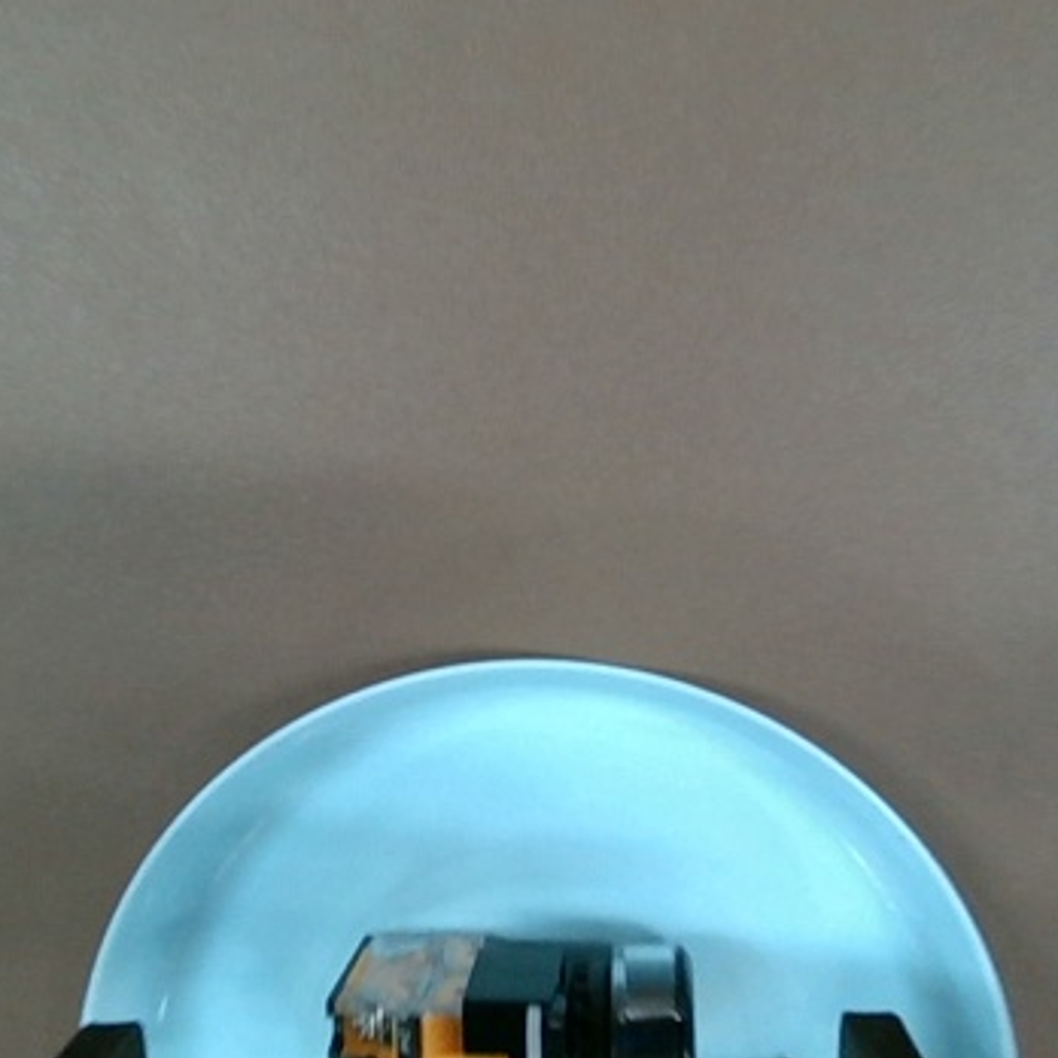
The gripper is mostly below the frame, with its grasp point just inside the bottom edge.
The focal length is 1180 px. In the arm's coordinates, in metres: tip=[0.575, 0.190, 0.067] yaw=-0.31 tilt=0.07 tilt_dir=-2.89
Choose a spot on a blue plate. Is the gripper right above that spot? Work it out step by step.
Blue plate: at (527, 798)
Going straight down, the gripper lands at: (546, 858)
Offset right in the image ≈ -0.004 m
Offset up in the image ≈ 0.013 m
Image right, in the arm's axes = (cos(yaw), sin(yaw)) = (cos(-0.31), sin(-0.31)) = (0.952, -0.305)
Image up, in the arm's axes = (-sin(yaw), cos(yaw)) = (0.305, 0.952)
Move = offset right · image right + offset up · image up = -0.004 · (0.952, -0.305) + 0.013 · (0.305, 0.952) = (0.000, 0.014) m
Target = tip + move = (0.575, 0.190) + (0.000, 0.014) = (0.575, 0.204) m
Distance to move = √(0.000² + 0.014²) = 0.014 m
Lined up (within 0.02 m)? 0.014 < 0.02, so yes
